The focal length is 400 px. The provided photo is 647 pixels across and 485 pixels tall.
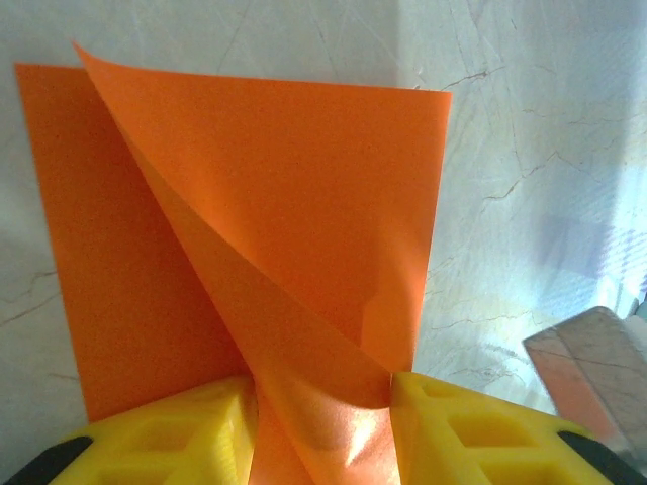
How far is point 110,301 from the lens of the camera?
6.7 cm

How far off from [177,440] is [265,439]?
33mm

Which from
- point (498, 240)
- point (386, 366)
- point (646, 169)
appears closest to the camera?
point (386, 366)

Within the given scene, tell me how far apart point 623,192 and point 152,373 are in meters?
0.351

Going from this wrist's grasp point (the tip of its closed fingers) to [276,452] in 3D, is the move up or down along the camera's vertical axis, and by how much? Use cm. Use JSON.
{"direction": "down", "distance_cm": 1.9}

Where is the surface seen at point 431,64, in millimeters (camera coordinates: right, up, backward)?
(32, 50, -110)

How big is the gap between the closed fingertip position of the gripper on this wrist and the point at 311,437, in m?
0.013

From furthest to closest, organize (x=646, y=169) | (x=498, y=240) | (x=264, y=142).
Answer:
(x=646, y=169) > (x=498, y=240) > (x=264, y=142)

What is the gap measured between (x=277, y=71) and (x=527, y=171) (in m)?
0.134

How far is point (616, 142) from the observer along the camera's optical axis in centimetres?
25.3

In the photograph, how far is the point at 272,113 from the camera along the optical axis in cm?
7.8

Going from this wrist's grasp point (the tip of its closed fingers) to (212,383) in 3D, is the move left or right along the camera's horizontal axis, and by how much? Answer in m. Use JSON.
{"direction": "left", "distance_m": 0.023}

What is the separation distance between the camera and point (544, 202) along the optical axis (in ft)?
0.630

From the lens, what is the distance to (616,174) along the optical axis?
0.271 m

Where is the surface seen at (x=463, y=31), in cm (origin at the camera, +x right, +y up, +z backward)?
(4.3, 6.2, -11.6)

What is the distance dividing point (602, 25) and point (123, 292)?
0.772ft

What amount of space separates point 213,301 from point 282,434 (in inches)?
1.84

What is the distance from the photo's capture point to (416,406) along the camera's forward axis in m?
0.073

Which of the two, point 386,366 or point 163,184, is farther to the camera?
point 386,366

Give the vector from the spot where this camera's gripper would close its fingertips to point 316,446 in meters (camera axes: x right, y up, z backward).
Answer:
(-0.001, -0.015, -0.006)

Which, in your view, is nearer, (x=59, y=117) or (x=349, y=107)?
(x=59, y=117)

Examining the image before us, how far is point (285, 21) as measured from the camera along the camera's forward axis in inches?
3.03

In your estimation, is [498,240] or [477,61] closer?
[477,61]

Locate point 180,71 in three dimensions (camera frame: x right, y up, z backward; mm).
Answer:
(-23, 29, -66)

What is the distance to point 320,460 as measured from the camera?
102mm

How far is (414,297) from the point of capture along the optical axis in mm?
126

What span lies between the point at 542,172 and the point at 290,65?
149 millimetres
